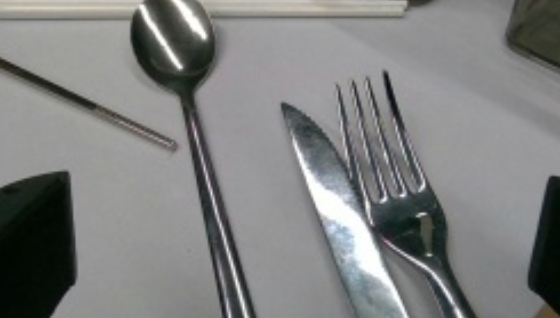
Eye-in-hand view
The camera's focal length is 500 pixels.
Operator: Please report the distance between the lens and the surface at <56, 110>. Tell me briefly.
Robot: It's about 202 millimeters away.
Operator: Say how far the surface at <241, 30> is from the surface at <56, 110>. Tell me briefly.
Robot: Roughly 88 millimeters in a straight line.
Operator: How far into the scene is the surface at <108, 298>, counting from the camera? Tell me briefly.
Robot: Depth: 147 millimeters.
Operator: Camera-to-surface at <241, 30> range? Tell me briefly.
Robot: Maybe 226 millimeters.
